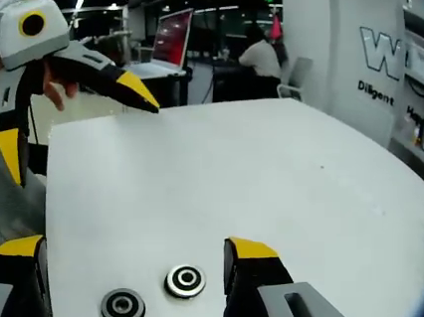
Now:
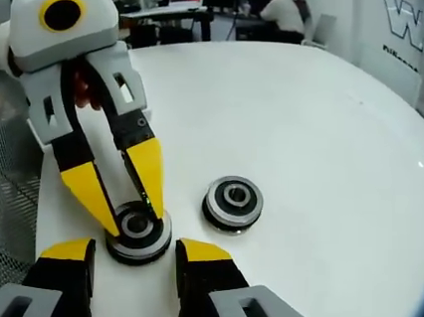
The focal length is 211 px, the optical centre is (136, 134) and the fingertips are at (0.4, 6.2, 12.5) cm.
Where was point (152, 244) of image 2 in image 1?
[133, 316]
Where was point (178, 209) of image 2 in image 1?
[148, 284]
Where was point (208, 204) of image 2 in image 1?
[168, 283]
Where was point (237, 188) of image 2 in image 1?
[187, 273]
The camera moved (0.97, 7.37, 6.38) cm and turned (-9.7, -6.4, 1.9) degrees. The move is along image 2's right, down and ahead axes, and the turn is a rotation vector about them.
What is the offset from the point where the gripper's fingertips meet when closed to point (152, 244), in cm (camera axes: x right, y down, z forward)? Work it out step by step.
Match in image 1: (133, 316)
Lens distortion: too large to triangulate
Depth by eye ~ 11.0 cm
Right of the camera ~ 0.9 cm
Down from the camera ~ 6.4 cm
Offset = (right, down, depth) - fingertips = (0.9, 6.4, 11.0) - (0.4, 6.2, 12.5) = (0.5, 0.2, -1.5) cm
If I closed now, would that point be between the fingertips? yes
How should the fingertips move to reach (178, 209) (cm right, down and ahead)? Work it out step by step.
Match in image 1: (148, 284)
Lens distortion: too large to triangulate
Depth by eye ~ 14.9 cm
Right of the camera ~ 3.1 cm
Down from the camera ~ 5.6 cm
Offset = (right, down, depth) - fingertips = (3.1, 5.6, 14.9) - (0.4, 6.2, 12.5) = (2.7, -0.6, 2.4) cm
If I closed now, would that point be between the fingertips? no
